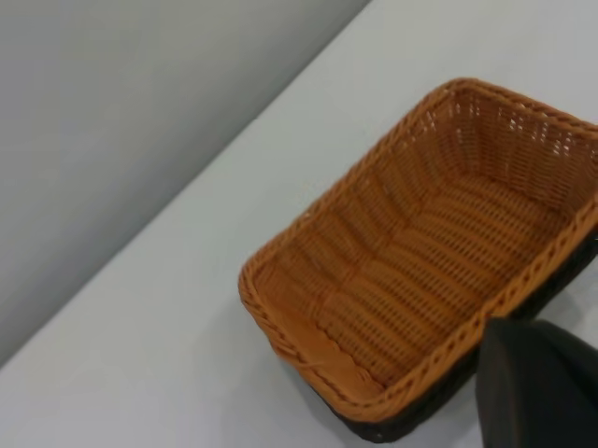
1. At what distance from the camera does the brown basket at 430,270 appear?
Approximately 53.9 cm.
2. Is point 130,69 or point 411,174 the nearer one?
Pretty sure it's point 411,174.
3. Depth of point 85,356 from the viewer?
Around 67.4 cm.
